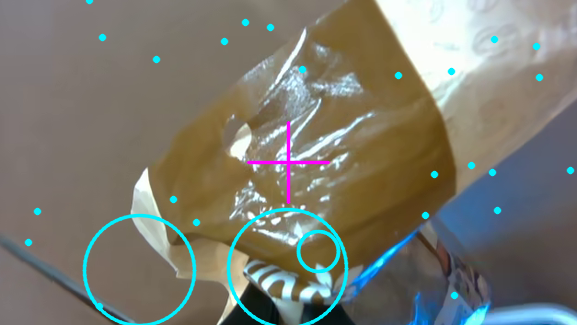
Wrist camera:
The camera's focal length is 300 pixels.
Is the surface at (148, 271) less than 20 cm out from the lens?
No.
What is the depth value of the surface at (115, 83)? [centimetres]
23.5 cm.
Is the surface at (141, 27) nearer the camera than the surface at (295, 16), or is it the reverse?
The surface at (295, 16).
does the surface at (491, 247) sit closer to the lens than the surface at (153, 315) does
Yes.
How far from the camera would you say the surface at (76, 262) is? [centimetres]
51.4 cm.
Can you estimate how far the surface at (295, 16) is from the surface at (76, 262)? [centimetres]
56.9 cm.
